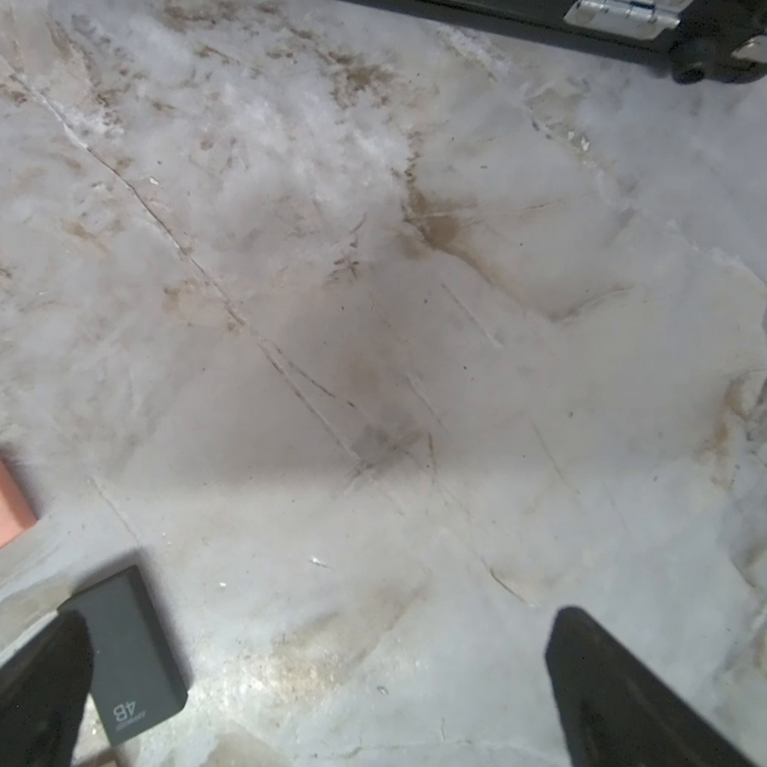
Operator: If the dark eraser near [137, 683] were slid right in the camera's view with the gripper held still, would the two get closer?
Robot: Yes.
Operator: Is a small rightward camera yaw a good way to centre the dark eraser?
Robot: No.
